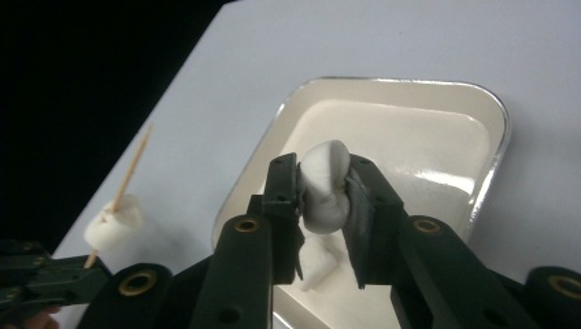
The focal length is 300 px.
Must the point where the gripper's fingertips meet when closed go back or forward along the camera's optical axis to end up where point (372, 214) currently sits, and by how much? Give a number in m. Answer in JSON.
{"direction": "back", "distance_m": 0.037}

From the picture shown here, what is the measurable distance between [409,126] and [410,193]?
0.044 meters

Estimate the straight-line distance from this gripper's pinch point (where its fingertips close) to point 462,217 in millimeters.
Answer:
78

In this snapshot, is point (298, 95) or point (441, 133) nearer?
point (441, 133)

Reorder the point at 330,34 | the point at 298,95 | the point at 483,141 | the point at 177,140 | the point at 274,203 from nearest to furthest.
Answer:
1. the point at 274,203
2. the point at 483,141
3. the point at 298,95
4. the point at 330,34
5. the point at 177,140

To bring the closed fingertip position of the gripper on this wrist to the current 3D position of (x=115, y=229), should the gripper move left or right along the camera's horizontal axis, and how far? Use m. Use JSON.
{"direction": "left", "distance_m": 0.098}

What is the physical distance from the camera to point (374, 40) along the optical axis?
0.237 m

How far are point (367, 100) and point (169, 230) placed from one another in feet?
0.698

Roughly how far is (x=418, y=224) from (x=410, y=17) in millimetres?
209

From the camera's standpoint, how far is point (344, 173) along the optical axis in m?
0.095

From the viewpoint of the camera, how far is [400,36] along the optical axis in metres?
0.223

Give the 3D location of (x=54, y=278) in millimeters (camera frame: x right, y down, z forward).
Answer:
(-137, 67, 171)

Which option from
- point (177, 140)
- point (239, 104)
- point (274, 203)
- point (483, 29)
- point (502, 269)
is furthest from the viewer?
point (177, 140)

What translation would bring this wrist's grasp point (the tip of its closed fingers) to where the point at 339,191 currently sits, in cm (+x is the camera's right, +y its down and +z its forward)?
(0.6, 0.2, -2.0)

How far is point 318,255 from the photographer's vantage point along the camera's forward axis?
0.161m

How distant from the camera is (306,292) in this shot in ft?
0.551

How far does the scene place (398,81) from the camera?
0.179 metres

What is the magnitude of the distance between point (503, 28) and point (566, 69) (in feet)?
0.152

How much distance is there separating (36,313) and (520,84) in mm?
313

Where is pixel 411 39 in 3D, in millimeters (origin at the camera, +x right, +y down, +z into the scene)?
(88, -91, 215)

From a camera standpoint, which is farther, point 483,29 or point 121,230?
point 483,29

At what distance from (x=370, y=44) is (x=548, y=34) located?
0.112 metres

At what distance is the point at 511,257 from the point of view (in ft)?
0.409

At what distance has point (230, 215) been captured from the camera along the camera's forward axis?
219 millimetres

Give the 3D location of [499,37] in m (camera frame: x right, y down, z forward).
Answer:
(0.124, -0.075, 0.175)

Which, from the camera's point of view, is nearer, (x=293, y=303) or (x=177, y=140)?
(x=293, y=303)

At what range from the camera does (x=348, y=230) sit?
0.091m
